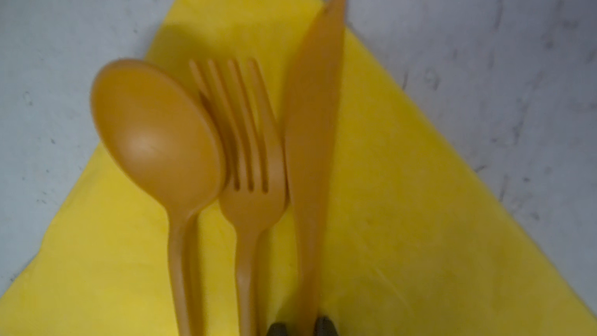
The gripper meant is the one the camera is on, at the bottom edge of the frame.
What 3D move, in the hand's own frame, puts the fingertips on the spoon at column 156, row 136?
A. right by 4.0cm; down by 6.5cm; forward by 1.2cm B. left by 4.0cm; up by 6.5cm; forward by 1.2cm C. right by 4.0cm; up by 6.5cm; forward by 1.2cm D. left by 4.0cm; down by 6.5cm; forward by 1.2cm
B
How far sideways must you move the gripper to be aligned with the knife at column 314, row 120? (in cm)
right by 0.5cm
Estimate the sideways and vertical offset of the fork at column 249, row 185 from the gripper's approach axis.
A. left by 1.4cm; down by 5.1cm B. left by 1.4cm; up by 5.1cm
B
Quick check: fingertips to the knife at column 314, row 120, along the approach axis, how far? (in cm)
1.1cm
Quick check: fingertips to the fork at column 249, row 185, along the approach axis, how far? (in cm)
1.1cm
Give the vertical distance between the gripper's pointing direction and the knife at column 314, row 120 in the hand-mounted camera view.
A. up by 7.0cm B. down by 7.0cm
A
